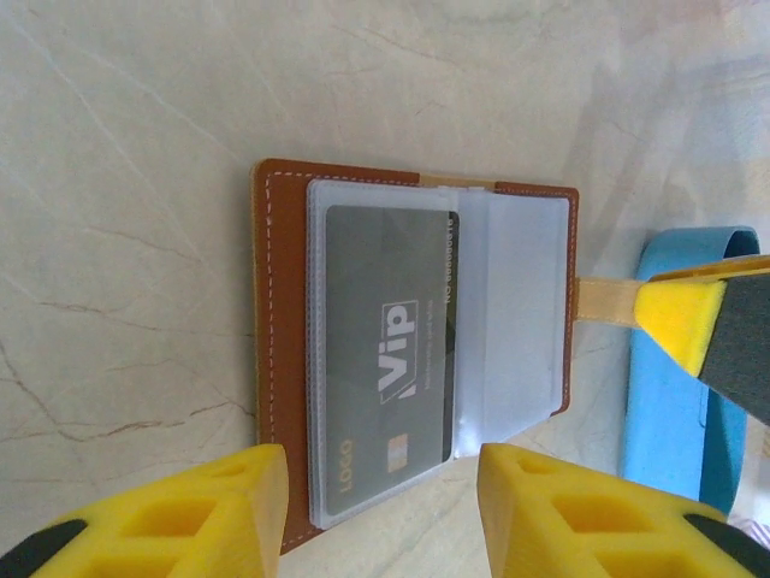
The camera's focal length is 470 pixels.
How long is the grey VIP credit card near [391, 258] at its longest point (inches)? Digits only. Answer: 3.3
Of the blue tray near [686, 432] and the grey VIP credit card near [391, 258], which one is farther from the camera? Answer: blue tray
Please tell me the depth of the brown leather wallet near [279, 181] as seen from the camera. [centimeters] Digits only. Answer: 11.3
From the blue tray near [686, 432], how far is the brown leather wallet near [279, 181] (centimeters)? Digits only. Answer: 26.0
